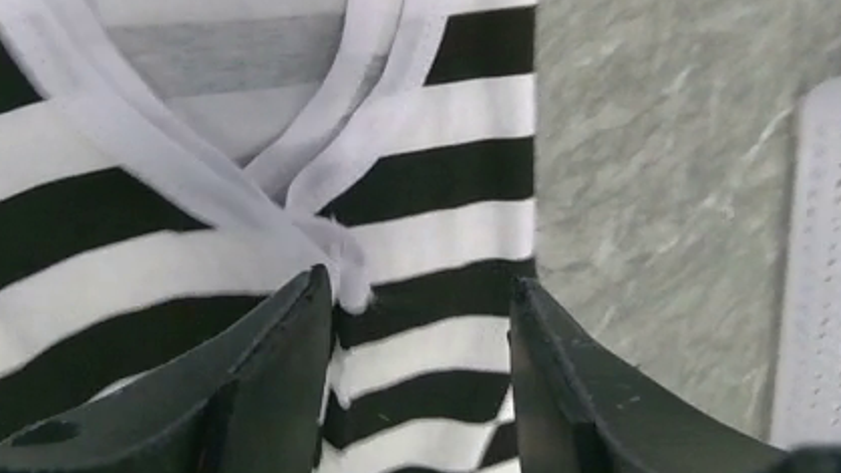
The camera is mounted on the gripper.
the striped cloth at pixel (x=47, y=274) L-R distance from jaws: Left by 0.095 m
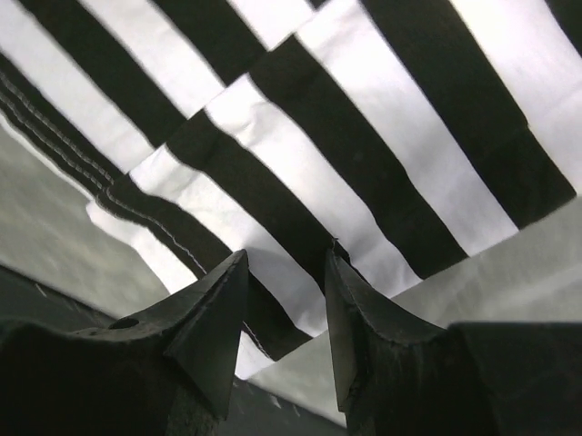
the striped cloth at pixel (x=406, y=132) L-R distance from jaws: Right by 0.043 m
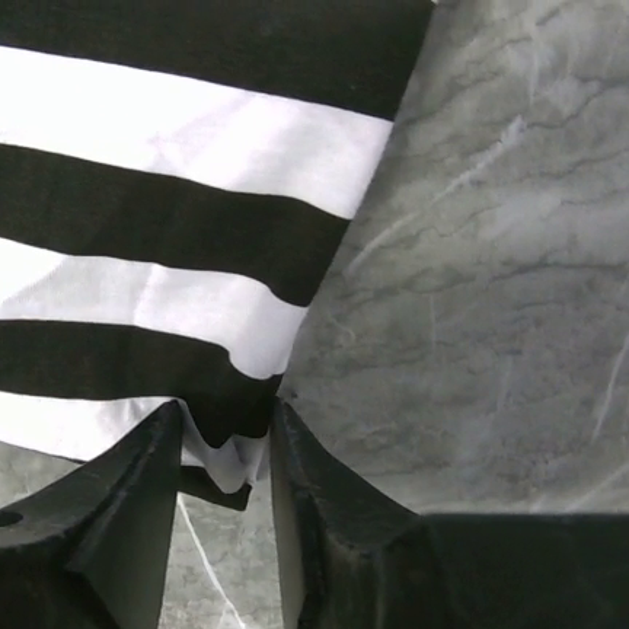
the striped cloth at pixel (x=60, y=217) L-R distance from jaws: Left by 0.037 m
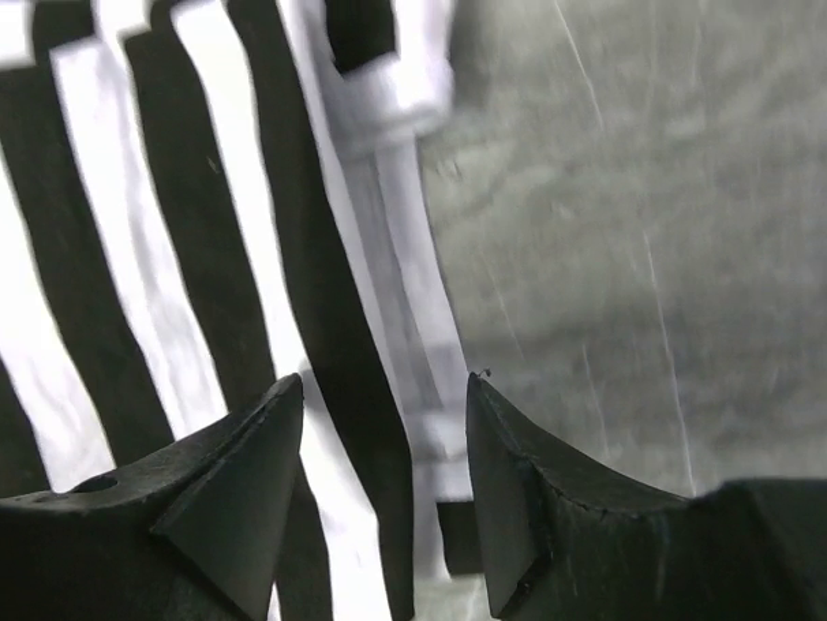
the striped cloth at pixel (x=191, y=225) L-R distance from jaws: Left by 0.057 m
